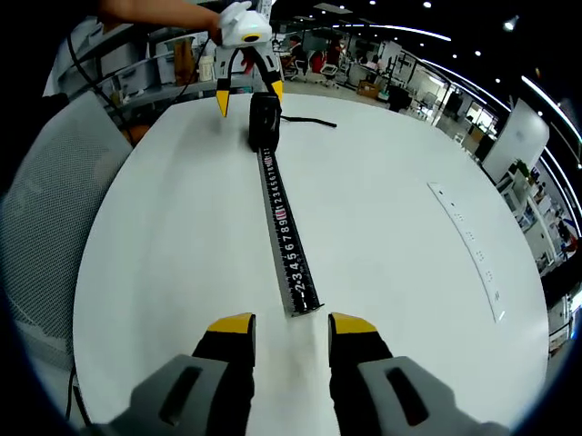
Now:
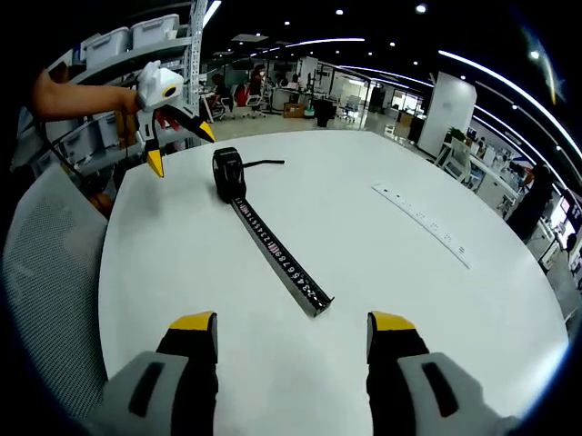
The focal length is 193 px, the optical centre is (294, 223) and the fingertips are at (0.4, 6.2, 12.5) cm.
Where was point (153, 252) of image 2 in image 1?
[159, 188]
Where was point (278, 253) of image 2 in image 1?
[283, 222]
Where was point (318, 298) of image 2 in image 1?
[306, 296]
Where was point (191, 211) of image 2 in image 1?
[215, 153]
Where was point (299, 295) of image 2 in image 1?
[284, 283]
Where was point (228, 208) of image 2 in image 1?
[253, 157]
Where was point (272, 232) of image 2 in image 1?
[285, 195]
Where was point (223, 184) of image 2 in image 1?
[254, 130]
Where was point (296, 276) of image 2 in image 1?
[291, 257]
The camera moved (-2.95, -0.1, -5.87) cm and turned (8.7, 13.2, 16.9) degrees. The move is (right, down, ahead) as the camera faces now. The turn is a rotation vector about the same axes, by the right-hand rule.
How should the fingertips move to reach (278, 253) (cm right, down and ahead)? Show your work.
In image 1: (283, 222)
Lens distortion: small
Without the rotation = (283, 222) rotated by (-8.7, -13.2, -16.9) degrees = (242, 262)
Parallax in x = 242 − 278 = -36 px
Pixels from centre = 242 − 294 = -52 px
Depth = (focal length × move right − pixels from centre × move ahead) / parallax = (193 × (-2.95) − (-52) × (-5.87)) / (-36) = (-569.35 − 305.24) / (-36) = -874.59 / (-36) = 24.3 cm
Right of the camera = (x − centre x) × depth / focal length = (278 − 294) × 24.3 / 193 = -2.0 cm
Down from the camera = (y − centre y) × depth / focal length = (253 − 223) × 24.3 / 193 = 3.8 cm
From the fingertips = (right, down, depth) − fingertips = (-2.0, 3.8, 24.3) − (0.4, 6.2, 12.5) = (-2.4, -2.4, 11.8) cm
Between the fingers? no
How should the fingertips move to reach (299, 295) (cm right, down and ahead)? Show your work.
In image 1: (284, 283)
Lens distortion: small
Without the rotation = (284, 283) rotated by (-8.7, -13.2, -16.9) degrees = (261, 326)
Parallax in x = 261 − 299 = -38 px
Pixels from centre = 261 − 294 = -33 px
Depth = (focal length × move right − pixels from centre × move ahead) / parallax = (193 × (-2.95) − (-33) × (-5.87)) / (-38) = (-569.35 − 193.71) / (-38) = -763.06 / (-38) = 20.1 cm
Right of the camera ≈ 0.6 cm
Down from the camera ≈ 7.9 cm
From the fingertips = (right, down, depth) − fingertips = (0.6, 7.9, 20.1) − (0.4, 6.2, 12.5) = (0.2, 1.7, 7.6) cm
Between the fingers? no
